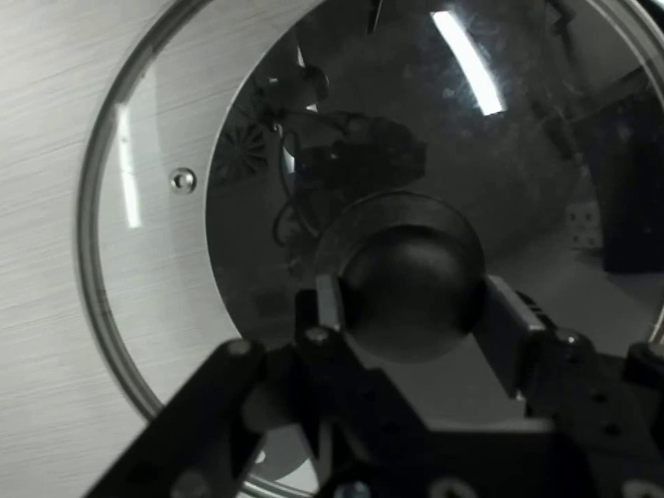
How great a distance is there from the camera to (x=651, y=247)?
20.9 cm

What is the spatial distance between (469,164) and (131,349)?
12.87 inches

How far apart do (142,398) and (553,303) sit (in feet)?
0.602

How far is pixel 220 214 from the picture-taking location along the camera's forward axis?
0.210 meters

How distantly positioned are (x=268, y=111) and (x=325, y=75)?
0.085 feet

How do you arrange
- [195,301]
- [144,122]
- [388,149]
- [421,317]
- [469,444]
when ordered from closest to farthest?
[469,444]
[421,317]
[388,149]
[144,122]
[195,301]

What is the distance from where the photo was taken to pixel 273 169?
0.671 ft

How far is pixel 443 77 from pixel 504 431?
14.0cm

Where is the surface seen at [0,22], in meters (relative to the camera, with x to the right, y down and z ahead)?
(-0.229, -0.157, 0.344)

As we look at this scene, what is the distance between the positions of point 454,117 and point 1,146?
34.2cm

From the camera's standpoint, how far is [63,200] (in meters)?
0.380

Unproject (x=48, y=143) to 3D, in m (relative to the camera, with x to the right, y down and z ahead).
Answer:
(-0.210, -0.078, 0.368)

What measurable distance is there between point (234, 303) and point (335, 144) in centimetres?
8.1

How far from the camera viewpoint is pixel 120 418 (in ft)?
1.461

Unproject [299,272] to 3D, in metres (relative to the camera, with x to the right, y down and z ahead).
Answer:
(-0.014, 0.010, 0.212)

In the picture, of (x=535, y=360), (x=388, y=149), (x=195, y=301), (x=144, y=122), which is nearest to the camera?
(x=535, y=360)

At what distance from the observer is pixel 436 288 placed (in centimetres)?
15.6

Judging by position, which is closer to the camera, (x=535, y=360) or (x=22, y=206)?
(x=535, y=360)

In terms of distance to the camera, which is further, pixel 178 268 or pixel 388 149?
pixel 178 268

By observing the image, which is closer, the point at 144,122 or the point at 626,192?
the point at 626,192

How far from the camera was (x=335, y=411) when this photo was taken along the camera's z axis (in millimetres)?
97

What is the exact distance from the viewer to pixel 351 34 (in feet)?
0.637

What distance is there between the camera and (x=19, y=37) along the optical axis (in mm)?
346
